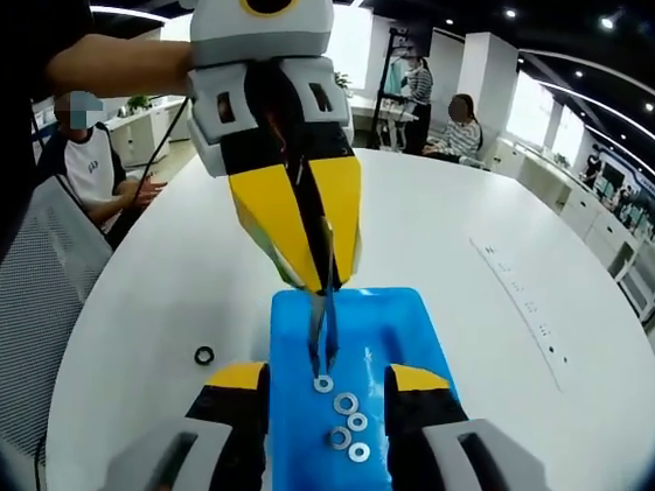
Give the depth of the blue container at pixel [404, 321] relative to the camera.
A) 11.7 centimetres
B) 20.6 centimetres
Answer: B)
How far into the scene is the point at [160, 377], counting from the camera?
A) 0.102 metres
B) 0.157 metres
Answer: B)
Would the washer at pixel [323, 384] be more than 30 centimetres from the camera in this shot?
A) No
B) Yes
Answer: A)
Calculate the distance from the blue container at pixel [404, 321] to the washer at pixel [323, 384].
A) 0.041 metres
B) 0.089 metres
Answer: B)
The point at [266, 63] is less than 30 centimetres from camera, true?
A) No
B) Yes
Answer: B)
